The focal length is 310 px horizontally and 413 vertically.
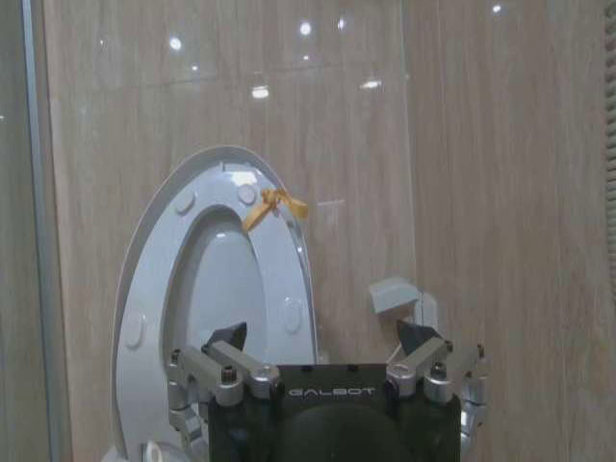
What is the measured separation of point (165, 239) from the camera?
25.36 inches

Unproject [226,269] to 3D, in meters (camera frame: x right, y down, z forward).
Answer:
(-0.174, 0.058, 0.655)

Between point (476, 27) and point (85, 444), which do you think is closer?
point (476, 27)

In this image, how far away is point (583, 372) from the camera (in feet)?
1.118

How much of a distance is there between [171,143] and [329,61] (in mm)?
509

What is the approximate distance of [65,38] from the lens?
93.2 centimetres

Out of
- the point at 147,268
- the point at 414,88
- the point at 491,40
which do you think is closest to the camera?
the point at 491,40

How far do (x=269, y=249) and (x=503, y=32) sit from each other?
470mm

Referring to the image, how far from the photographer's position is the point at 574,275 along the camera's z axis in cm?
34.9

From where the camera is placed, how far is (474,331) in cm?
58.6

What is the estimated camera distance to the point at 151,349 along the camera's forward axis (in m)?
0.585

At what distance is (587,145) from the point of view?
1.074 ft

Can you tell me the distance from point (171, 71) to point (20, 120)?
423mm

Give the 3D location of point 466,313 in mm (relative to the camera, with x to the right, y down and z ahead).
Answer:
(311, 119, 614)

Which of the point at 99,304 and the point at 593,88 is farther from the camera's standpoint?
the point at 99,304

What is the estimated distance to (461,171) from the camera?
0.611 m

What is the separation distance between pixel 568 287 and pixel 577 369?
69 mm

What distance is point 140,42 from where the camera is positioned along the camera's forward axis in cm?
92.9

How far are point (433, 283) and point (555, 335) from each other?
1.328 ft

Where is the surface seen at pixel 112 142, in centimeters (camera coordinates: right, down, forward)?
(-59.7, -20.4, 93.9)

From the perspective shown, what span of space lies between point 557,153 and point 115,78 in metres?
1.081

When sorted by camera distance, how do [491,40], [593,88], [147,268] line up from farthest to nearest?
[147,268] > [491,40] > [593,88]

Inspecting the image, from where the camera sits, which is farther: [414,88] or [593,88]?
[414,88]
